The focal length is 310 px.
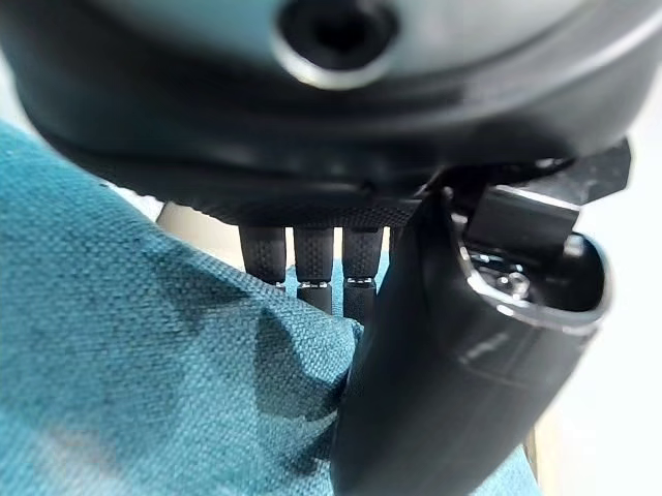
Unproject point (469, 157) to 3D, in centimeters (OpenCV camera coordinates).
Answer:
(2.2, -1.8, 5.5)

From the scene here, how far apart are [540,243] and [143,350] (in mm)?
100

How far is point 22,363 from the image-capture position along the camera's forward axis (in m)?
0.075

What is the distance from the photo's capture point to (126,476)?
8.3 cm

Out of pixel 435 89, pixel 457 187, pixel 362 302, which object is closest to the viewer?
pixel 435 89

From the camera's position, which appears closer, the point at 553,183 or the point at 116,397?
the point at 553,183

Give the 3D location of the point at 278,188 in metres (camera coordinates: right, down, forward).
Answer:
(-0.014, -0.015, 0.065)

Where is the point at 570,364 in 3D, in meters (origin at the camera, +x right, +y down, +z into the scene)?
(0.040, 0.018, 0.056)

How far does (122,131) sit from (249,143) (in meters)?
0.021

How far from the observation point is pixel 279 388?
0.087 m

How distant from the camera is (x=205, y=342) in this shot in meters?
0.085

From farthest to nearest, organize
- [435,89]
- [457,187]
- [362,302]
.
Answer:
1. [362,302]
2. [457,187]
3. [435,89]

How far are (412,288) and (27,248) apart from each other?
93 millimetres

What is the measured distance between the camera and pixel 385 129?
5.0 centimetres

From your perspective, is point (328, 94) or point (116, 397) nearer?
point (328, 94)

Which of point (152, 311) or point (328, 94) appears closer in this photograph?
point (328, 94)

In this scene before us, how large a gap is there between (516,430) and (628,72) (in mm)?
64

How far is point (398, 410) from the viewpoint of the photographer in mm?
68

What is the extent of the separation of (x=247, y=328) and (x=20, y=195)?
6.5cm

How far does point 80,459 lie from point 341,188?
3.75 inches

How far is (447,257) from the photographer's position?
5.8 cm

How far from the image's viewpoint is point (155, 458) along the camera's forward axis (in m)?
0.085

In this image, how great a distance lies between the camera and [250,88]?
46 millimetres
